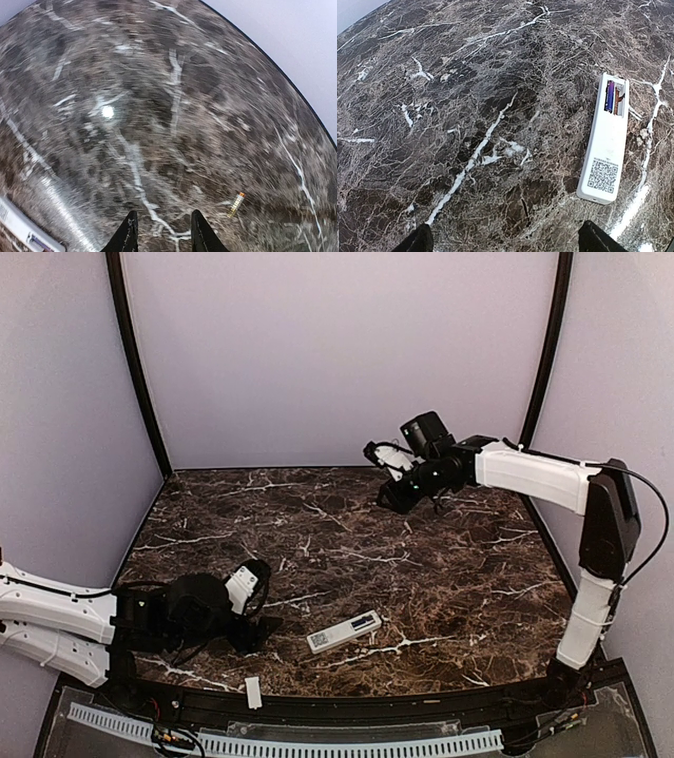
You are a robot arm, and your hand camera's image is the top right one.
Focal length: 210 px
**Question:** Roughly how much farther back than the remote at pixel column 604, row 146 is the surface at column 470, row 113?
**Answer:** Approx. 5.3 cm.

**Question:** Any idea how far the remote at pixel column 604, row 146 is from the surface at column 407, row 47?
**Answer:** Approx. 32.3 cm.

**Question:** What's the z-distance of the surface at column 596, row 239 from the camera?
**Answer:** Approx. 7.4 cm.

